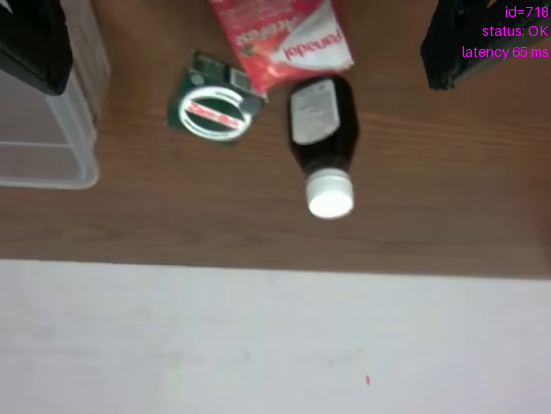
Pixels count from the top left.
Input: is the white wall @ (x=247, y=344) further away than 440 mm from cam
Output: Yes.
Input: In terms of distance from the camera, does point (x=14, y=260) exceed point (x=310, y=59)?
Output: Yes.
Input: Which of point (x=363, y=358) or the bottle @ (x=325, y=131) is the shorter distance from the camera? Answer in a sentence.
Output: The bottle @ (x=325, y=131) is closer to the camera.
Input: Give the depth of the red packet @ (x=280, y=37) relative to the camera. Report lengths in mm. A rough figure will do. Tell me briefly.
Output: 227 mm.
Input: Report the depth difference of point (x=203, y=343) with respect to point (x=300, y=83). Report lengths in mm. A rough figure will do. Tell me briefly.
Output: Roughly 245 mm farther from the camera.
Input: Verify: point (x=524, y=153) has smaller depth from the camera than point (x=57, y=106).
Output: No.
